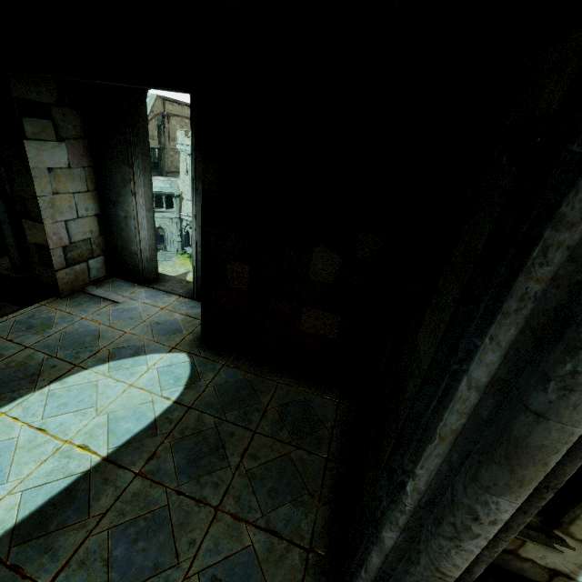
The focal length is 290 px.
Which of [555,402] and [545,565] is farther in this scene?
[545,565]

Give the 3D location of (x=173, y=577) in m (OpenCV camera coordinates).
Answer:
(-0.97, 2.36, 2.40)

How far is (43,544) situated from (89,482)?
518 millimetres

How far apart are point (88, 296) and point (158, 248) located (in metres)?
41.5

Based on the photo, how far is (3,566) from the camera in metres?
2.32

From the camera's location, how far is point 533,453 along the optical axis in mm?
853

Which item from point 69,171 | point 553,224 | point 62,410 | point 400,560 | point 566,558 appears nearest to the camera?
point 553,224

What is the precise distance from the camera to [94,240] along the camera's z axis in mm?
6066

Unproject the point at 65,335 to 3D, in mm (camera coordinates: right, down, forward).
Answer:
(-3734, 729, 4809)

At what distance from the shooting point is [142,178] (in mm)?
5672

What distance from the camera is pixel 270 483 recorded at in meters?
3.17

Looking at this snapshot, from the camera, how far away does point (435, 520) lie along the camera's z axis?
1183mm

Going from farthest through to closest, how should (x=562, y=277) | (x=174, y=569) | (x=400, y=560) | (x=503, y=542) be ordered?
(x=174, y=569) > (x=400, y=560) > (x=503, y=542) > (x=562, y=277)

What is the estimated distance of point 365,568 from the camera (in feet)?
4.94

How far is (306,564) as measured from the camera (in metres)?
2.59

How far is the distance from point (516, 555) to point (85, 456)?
13.2 feet

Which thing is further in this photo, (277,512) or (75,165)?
(75,165)

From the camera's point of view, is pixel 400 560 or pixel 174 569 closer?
pixel 400 560

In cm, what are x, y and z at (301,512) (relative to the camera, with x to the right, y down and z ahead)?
(11, 225, 296)

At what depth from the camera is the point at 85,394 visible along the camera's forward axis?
3.85 meters

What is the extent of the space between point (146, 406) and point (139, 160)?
175 inches

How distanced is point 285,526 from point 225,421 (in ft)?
4.50

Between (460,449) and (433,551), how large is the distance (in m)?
0.48
